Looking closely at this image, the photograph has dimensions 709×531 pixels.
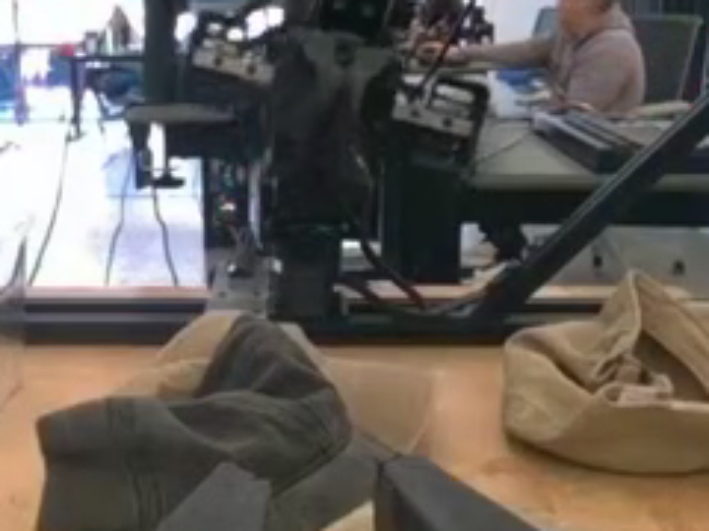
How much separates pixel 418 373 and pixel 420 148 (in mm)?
155

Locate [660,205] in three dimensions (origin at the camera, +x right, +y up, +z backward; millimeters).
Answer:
(347, 68, -1166)

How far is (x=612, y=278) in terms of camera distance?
94.0 cm

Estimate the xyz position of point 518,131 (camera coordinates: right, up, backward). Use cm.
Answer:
(23.9, 20.0, -149.7)

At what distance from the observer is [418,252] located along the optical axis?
1204mm

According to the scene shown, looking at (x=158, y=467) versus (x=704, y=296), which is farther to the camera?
(x=704, y=296)

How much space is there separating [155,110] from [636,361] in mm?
750

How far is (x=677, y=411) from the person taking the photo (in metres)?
0.533

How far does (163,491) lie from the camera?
0.430 m

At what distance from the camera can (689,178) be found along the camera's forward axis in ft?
3.786

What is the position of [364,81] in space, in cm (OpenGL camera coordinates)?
(0.4, 10.4, -55.2)

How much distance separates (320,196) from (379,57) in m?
0.187

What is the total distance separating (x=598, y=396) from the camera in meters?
0.539

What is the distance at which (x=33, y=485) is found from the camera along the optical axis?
52.1 centimetres

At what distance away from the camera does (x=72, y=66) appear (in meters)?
4.652

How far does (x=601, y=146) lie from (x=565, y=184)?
0.095 metres

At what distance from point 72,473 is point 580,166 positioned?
0.934 m

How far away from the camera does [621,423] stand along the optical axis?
21.17 inches

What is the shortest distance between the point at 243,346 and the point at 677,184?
0.778m
